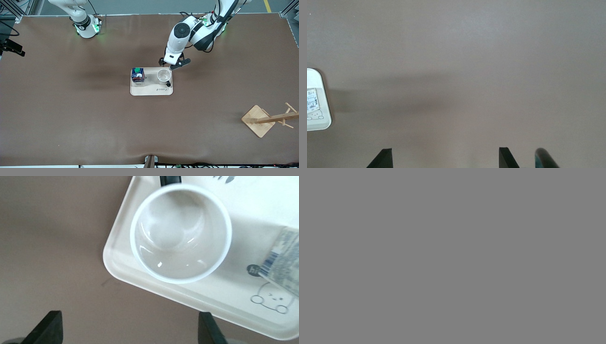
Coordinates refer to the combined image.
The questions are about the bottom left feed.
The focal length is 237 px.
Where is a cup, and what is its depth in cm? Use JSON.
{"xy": [181, 233], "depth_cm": 30.6}
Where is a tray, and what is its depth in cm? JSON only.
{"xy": [265, 203], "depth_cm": 29.7}
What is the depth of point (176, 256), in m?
0.31
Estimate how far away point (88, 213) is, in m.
0.30
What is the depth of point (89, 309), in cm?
33.7
